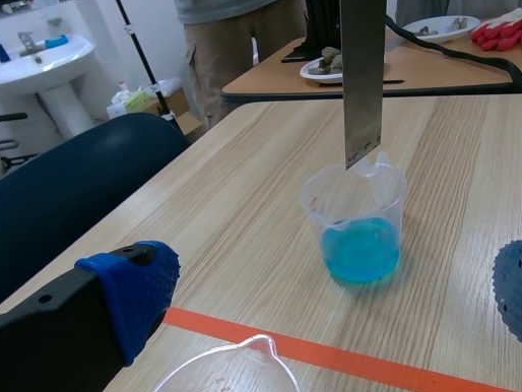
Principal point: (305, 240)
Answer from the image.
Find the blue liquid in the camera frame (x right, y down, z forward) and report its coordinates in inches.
(2.0, 0.4, 13.8)
